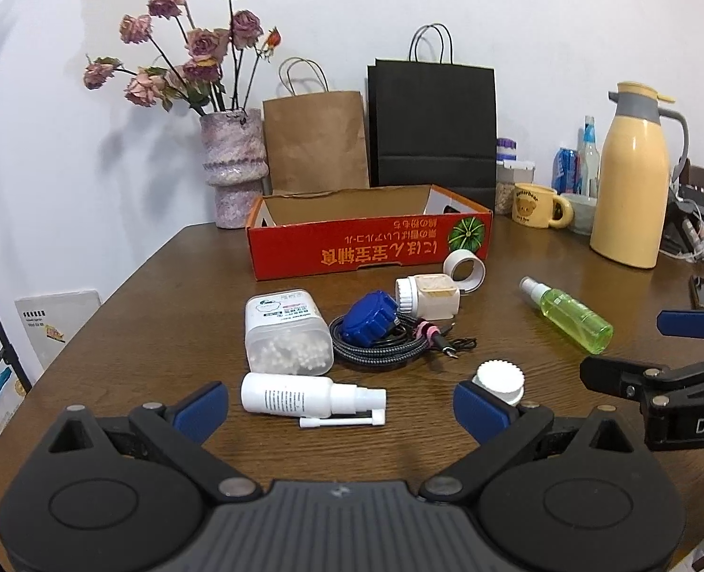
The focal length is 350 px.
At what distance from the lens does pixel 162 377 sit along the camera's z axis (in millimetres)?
269

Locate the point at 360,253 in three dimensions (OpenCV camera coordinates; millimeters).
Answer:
(10, -41, 451)

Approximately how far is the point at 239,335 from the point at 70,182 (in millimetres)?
804

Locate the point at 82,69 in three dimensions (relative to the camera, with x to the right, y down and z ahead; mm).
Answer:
(-675, -559, 566)

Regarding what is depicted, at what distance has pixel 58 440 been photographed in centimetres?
6.0

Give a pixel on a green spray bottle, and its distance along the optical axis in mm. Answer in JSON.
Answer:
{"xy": [569, 320], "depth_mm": 296}

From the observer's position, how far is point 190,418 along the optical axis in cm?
10.1

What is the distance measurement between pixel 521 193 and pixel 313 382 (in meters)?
0.62

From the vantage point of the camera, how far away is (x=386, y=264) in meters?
0.47

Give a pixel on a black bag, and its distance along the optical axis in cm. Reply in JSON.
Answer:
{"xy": [434, 128], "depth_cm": 63.9}

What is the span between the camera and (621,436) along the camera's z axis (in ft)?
0.22

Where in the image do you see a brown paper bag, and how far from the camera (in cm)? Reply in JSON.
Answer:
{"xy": [316, 142], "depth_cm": 67.9}

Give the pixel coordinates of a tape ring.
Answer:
(464, 270)

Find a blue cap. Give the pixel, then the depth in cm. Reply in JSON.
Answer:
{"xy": [372, 331], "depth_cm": 28.3}

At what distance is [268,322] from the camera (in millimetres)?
265

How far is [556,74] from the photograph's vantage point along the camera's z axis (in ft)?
2.25

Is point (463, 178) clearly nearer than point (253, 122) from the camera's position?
No

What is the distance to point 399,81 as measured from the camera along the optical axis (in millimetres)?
599

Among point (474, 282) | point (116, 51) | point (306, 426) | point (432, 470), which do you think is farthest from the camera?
point (116, 51)

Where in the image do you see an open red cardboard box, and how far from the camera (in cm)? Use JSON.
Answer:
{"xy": [368, 253], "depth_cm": 45.3}

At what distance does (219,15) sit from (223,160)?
0.38m

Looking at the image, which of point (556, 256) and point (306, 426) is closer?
point (306, 426)

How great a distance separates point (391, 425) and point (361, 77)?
71.9 centimetres
